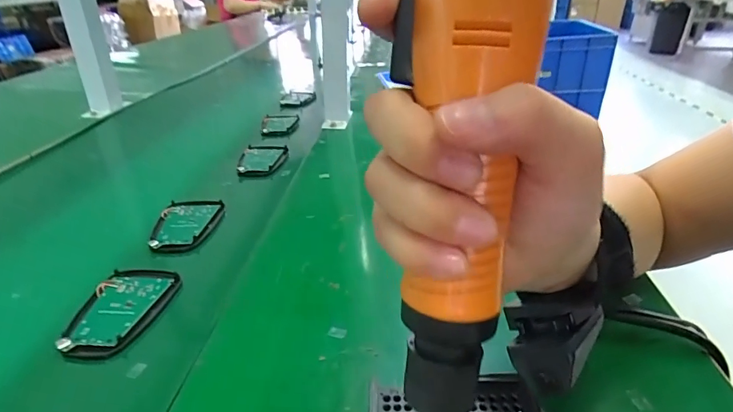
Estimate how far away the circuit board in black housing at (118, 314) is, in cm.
35.4
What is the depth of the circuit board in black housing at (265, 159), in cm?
62.3
